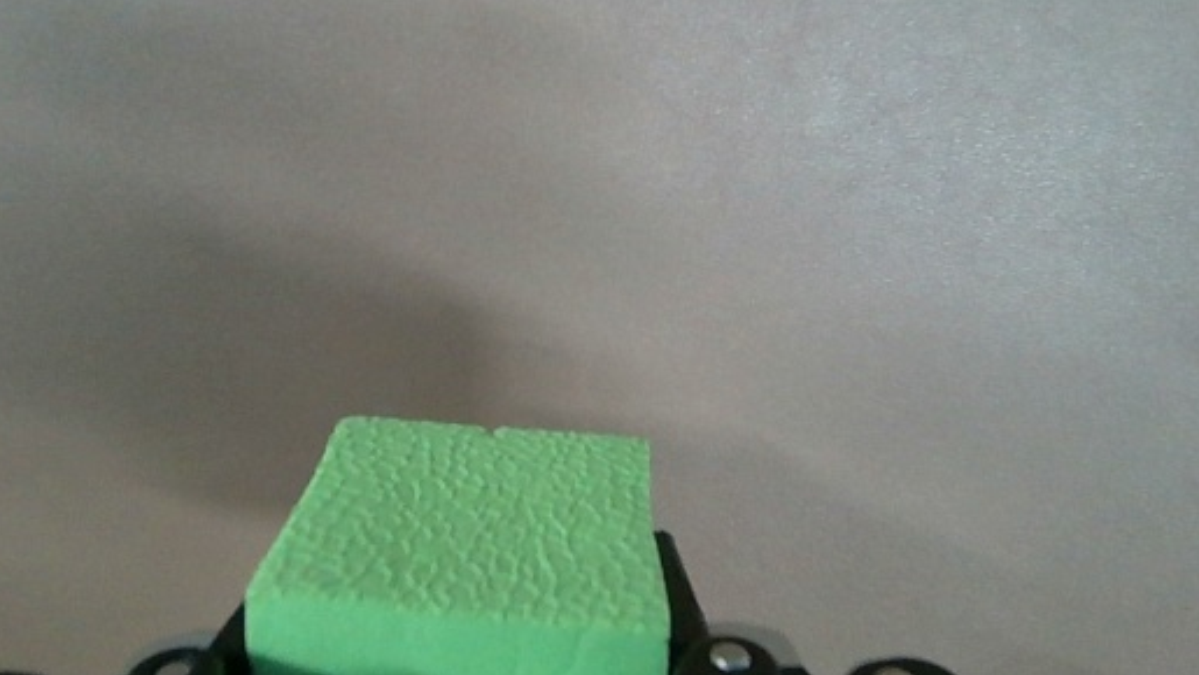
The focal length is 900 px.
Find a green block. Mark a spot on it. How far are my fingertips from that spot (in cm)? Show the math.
Where the fingertips would meet: pixel (478, 569), depth ~ 16.4 cm
Green block: pixel (457, 604), depth ~ 12.3 cm
Ahead = object depth - fingertip depth = 12.3 - 16.4 = -4.1 cm
Right of the fingertips ~ 0.0 cm
Down from the fingertips ~ -1.0 cm
Distance = sqrt(ahead**2 + right**2 + down**2) = sqrt((-4.1)**2 + 0.0**2 + (-1.0)**2) = 4.2 cm
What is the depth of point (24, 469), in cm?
24.4
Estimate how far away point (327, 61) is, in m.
0.221
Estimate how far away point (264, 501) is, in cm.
24.3
